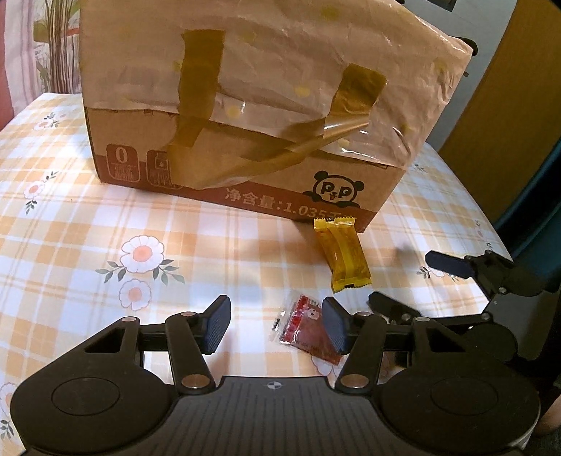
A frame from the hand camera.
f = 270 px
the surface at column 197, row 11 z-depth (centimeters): 12.5
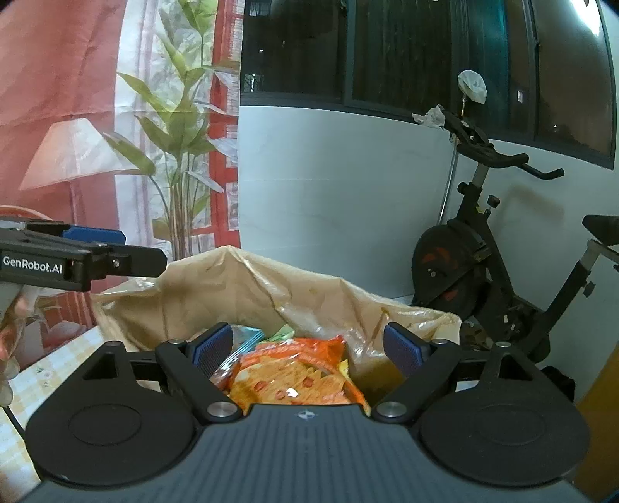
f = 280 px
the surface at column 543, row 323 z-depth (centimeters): 74.2
